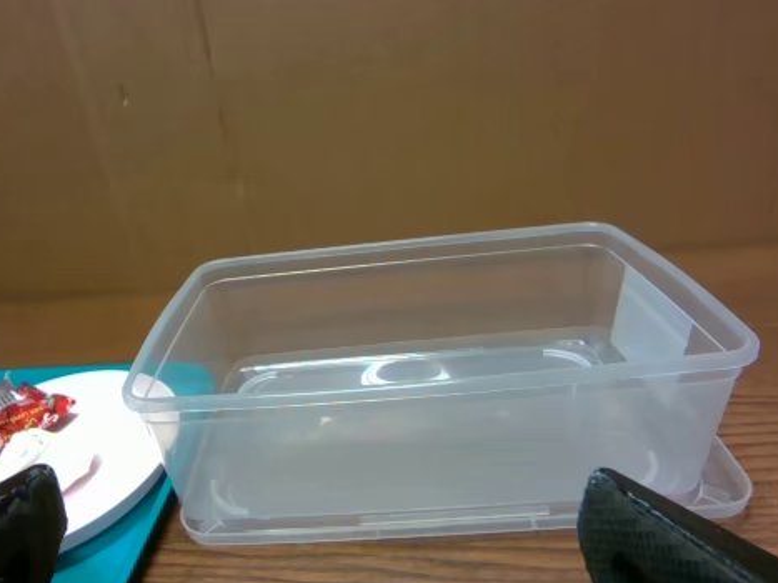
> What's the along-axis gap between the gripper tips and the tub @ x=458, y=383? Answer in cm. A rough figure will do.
14 centimetres along the approach axis.
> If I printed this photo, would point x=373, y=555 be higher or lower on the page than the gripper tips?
In the photo, point x=373, y=555 appears lower than the gripper tips.
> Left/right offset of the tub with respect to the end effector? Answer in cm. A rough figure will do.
6 centimetres right to line up with the tub.
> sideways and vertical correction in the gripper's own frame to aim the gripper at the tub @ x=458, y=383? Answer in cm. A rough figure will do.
Move 6 centimetres right and 7 centimetres down.
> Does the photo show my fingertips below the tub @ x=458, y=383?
Yes.
